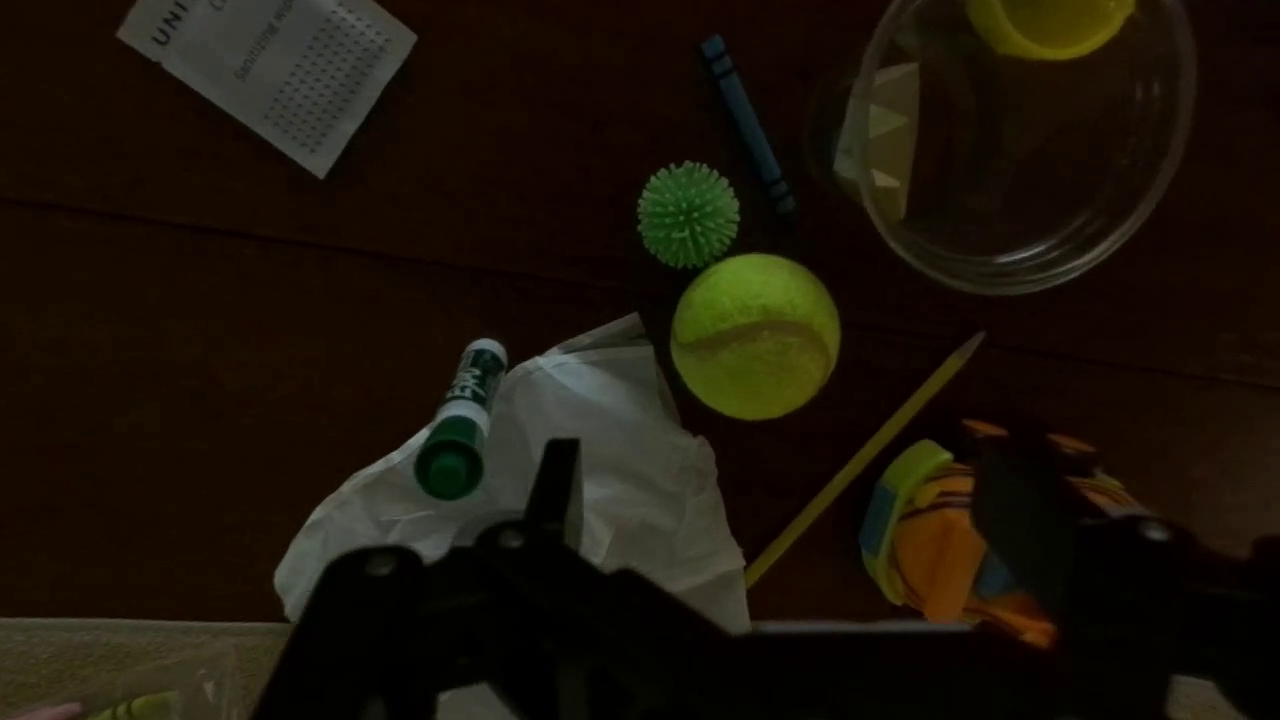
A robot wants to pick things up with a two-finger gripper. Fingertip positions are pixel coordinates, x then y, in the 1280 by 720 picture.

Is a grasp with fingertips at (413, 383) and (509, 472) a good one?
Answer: Yes

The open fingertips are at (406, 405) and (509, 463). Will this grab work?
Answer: Yes

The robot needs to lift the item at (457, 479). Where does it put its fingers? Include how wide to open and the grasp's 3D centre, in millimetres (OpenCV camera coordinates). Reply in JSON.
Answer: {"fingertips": [[395, 413], [524, 451]], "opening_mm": 40, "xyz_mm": [-55, 21, 221]}

